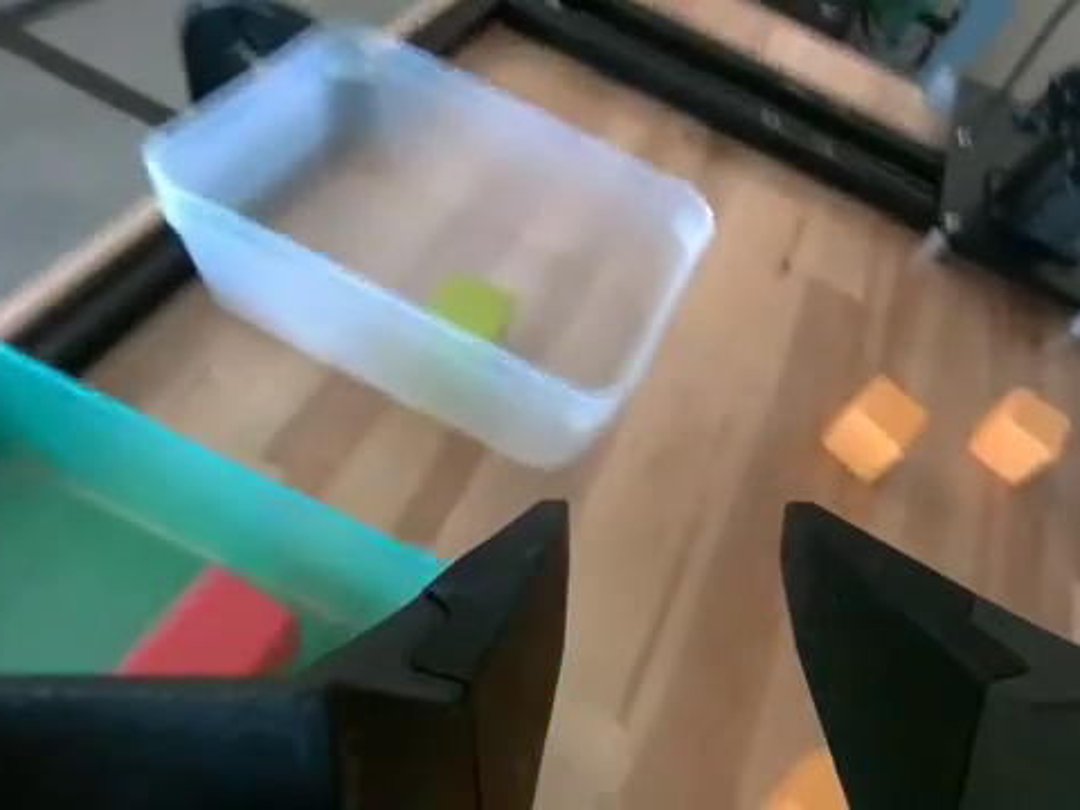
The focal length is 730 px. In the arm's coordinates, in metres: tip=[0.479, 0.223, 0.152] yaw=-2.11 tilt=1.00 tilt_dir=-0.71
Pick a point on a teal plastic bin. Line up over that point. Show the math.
Teal plastic bin: at (100, 487)
Going straight down, the gripper lands at: (532, 757)
Gap right in the image ≈ -0.151 m
Gap up in the image ≈ 0.073 m
Image right, in the arm's axes = (cos(yaw), sin(yaw)) = (cos(-2.11), sin(-2.11)) = (-0.513, -0.858)
Image up, in the arm's axes = (-sin(yaw), cos(yaw)) = (0.858, -0.513)
Move = gap right · image right + gap up · image up = -0.151 · (-0.513, -0.858) + 0.073 · (0.858, -0.513) = (0.140, 0.092) m
New position = tip + move = (0.479, 0.223) + (0.140, 0.092) = (0.619, 0.315) m
Distance to move = √(0.140² + 0.092²) = 0.168 m
Already lined up (within 0.02 m)? 0.168 ≥ 0.02, so no
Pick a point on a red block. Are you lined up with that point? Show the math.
Red block: at (212, 624)
Going straight down, the gripper lands at: (532, 757)
Gap right in the image ≈ -0.096 m
Gap up in the image ≈ 0.023 m
Image right, in the arm's axes = (cos(yaw), sin(yaw)) = (cos(-2.11), sin(-2.11)) = (-0.513, -0.858)
Image up, in the arm's axes = (-sin(yaw), cos(yaw)) = (0.858, -0.513)
Move = gap right · image right + gap up · image up = -0.096 · (-0.513, -0.858) + 0.023 · (0.858, -0.513) = (0.069, 0.071) m
New position = tip + move = (0.479, 0.223) + (0.069, 0.071) = (0.548, 0.294) m
Distance to move = √(0.069² + 0.071²) = 0.099 m
Lined up (within 0.02 m)? 0.099 ≥ 0.02, so no
